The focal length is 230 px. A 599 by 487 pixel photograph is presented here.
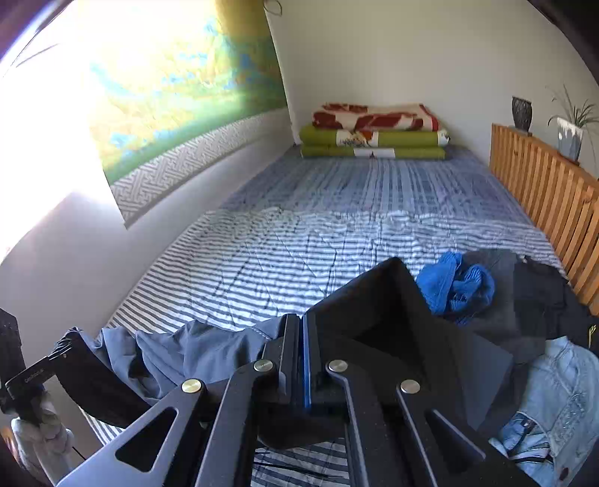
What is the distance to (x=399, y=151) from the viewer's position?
107.5 centimetres

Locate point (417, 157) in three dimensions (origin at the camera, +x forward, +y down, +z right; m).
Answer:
(1.051, -0.543, 0.634)

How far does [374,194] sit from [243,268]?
1.819ft

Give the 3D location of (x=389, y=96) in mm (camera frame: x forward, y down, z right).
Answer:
(1228, -1124, 618)

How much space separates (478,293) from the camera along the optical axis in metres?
0.29

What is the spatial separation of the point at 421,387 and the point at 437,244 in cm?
56.9

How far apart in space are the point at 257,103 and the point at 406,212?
1140 millimetres

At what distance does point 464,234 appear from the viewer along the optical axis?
0.53 metres

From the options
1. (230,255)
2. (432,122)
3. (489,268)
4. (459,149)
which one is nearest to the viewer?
(489,268)

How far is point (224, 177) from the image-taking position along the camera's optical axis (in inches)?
44.05

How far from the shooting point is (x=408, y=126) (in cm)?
98.4

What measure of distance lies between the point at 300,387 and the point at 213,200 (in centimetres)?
113.3

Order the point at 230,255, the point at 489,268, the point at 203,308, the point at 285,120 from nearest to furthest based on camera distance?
the point at 489,268
the point at 203,308
the point at 230,255
the point at 285,120

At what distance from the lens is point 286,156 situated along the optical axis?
1518mm

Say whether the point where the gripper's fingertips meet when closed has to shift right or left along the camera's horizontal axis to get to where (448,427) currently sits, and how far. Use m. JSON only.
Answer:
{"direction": "right", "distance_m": 0.042}

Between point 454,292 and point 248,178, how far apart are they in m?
1.27

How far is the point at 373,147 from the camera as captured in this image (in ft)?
3.68

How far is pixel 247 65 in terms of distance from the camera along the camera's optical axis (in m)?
1.02

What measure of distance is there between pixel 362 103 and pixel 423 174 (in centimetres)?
84.3

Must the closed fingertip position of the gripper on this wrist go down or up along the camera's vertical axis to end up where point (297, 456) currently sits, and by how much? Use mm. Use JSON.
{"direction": "down", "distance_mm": 255}

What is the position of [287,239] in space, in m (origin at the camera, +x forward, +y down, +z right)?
(0.681, -0.055, -0.037)

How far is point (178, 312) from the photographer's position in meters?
0.54

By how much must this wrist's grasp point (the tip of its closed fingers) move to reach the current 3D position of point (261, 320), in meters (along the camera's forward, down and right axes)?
(0.344, 0.094, -0.083)

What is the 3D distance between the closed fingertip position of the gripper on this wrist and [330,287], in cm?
37.8

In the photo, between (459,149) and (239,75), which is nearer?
(239,75)

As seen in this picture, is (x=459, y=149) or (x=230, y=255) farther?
(x=459, y=149)

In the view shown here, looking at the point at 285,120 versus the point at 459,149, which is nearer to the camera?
the point at 459,149
